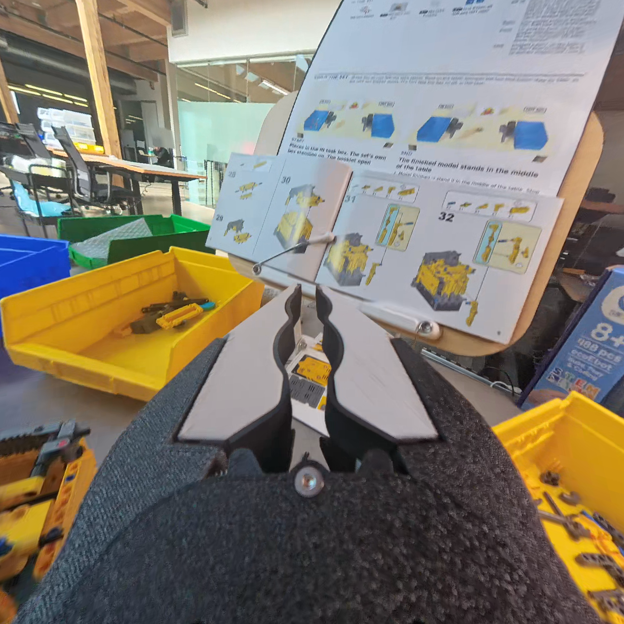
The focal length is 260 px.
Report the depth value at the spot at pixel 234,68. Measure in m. 4.314 m
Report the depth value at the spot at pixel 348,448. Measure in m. 0.075 m
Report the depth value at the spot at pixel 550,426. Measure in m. 0.284 m
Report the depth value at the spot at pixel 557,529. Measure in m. 0.252 m
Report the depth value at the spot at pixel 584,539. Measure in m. 0.247 m
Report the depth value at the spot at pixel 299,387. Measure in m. 0.364 m
